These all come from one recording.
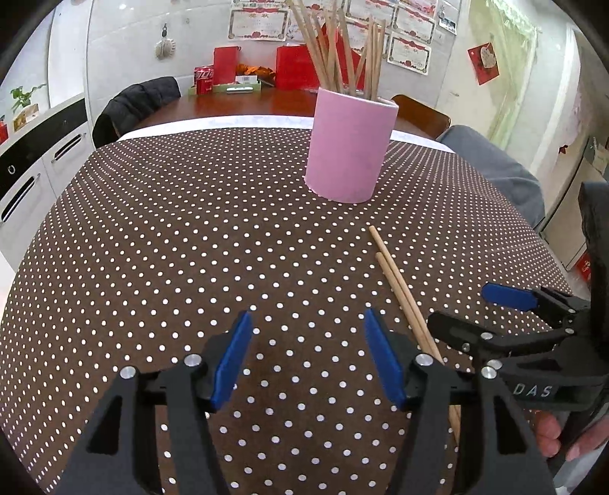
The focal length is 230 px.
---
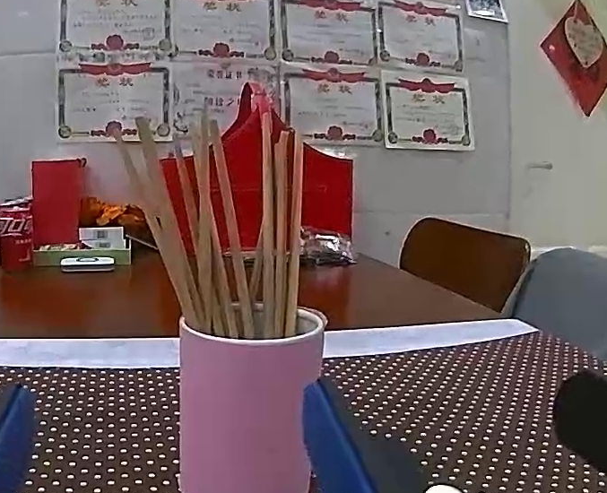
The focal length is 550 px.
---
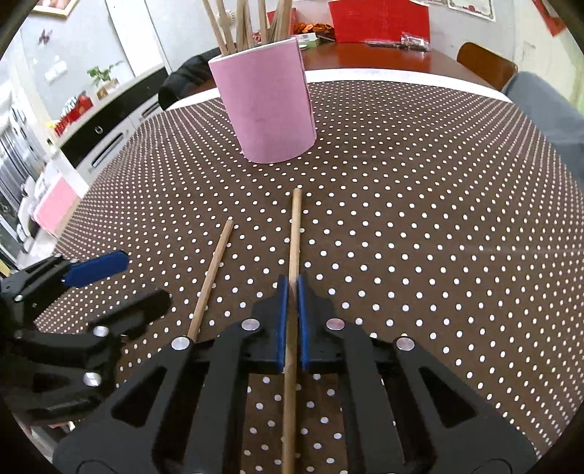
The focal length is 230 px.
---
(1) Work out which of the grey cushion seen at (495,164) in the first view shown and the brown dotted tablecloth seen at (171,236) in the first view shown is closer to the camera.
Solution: brown dotted tablecloth
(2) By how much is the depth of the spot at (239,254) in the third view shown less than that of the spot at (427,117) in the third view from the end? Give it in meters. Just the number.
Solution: 0.611
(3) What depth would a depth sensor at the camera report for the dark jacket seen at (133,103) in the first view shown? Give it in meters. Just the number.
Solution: 0.462
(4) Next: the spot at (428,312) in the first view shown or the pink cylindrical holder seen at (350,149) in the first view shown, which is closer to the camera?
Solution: spot at (428,312) in the first view shown
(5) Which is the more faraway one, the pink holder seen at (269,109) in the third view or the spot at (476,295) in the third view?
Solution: pink holder seen at (269,109) in the third view
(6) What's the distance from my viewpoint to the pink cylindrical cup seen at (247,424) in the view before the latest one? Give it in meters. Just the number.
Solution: 0.277
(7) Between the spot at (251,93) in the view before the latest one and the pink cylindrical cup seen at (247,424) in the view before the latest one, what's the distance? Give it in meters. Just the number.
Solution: 1.027
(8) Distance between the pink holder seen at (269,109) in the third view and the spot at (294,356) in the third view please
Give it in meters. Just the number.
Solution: 0.177
